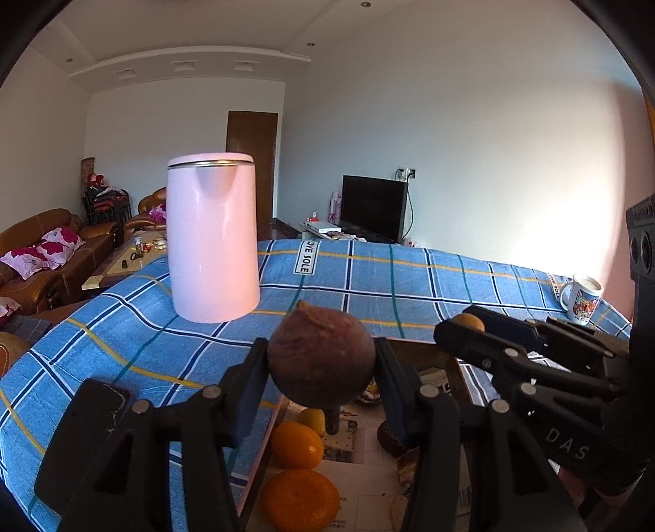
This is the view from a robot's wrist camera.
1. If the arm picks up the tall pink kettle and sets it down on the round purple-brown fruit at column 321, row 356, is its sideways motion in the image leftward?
no
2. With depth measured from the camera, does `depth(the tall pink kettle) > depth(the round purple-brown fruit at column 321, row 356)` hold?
yes
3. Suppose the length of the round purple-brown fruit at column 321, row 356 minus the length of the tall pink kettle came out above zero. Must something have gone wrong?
yes
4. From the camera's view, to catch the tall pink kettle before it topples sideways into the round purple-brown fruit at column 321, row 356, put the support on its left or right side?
right
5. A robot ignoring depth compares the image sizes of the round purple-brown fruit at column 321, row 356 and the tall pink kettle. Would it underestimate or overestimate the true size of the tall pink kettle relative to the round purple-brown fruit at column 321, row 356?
underestimate
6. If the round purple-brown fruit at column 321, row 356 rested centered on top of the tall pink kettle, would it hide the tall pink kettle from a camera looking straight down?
no
